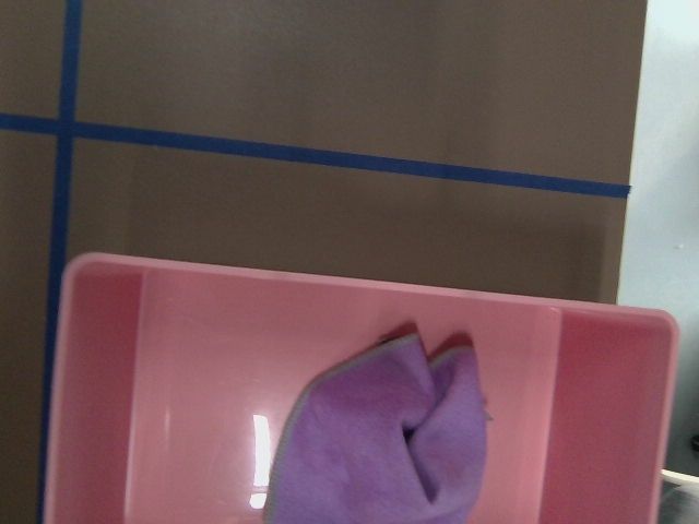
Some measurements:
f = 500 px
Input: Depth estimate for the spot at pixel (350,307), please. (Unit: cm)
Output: Approximately 35.8cm.
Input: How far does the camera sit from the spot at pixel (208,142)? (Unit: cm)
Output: Approximately 34.0cm.
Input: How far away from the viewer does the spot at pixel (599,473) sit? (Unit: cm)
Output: 33.2cm, roughly.
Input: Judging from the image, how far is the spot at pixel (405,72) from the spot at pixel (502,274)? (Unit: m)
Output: The distance is about 0.162m.
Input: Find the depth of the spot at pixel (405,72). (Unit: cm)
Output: The spot at pixel (405,72) sits about 35.5cm away.
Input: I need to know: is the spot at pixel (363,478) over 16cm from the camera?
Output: yep
